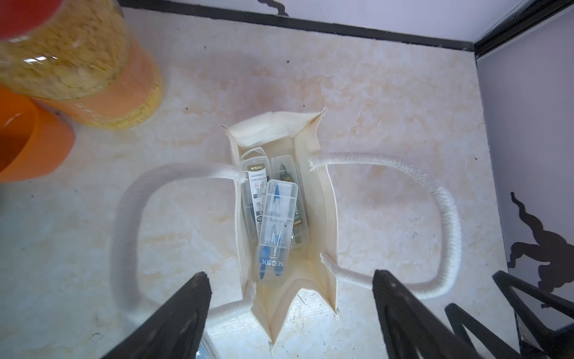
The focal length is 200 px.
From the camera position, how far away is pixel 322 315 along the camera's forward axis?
0.36 meters

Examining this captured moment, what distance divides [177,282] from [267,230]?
0.17 m

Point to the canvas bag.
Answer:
[323, 199]

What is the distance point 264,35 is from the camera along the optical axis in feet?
1.25

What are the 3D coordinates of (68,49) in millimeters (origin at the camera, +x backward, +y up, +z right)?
(-183, 106, -201)

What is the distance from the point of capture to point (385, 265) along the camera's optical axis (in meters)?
0.40

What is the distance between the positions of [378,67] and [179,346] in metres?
0.51

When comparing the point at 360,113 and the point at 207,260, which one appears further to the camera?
the point at 360,113

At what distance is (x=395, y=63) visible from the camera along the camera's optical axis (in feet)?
1.47

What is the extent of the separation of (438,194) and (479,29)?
2.119 feet

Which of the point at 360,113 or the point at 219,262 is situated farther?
the point at 360,113

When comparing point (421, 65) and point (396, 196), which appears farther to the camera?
point (421, 65)

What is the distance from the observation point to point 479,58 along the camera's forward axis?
0.57m

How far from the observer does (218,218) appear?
0.33 metres

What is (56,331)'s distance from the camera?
0.27 metres

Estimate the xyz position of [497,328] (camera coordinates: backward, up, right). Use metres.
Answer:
(-0.451, -0.328, 0.471)

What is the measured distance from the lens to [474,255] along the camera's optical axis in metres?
0.46

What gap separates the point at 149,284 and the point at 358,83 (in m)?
0.50
